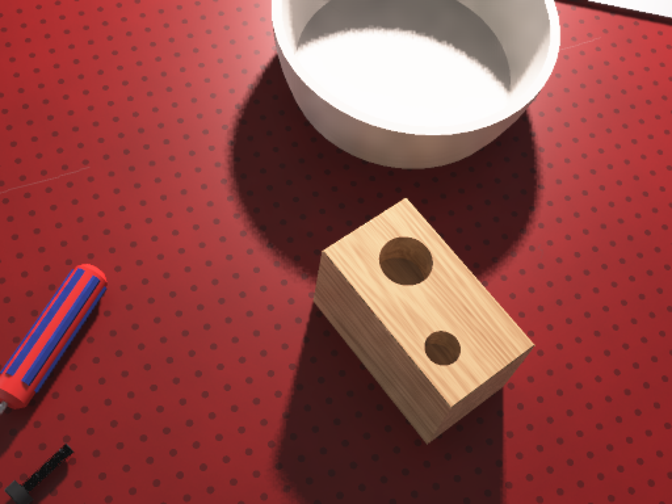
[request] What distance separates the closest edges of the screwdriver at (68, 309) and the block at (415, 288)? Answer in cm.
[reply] 10
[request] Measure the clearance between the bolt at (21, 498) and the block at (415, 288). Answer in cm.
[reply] 13
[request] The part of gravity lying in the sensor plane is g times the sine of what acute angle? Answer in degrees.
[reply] 27
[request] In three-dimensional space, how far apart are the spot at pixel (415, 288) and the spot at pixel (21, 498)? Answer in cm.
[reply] 19
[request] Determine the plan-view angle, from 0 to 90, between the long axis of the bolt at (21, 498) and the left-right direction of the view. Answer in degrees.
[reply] 48
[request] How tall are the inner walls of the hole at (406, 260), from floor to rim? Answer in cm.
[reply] 2
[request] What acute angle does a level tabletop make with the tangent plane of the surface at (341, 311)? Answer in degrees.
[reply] 90
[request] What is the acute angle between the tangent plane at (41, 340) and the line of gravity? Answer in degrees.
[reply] 83
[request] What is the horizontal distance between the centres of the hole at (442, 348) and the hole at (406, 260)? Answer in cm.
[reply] 4
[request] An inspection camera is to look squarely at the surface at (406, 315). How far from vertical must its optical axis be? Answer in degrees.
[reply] 0
